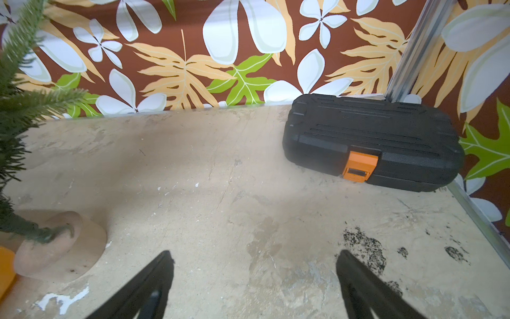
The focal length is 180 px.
Laterally, the tan pot at [59, 260] lies away from the gripper tips by 241 mm left.
Along the tool axis, the tan pot at [59, 260] sits beyond the tool tip by 80 mm.
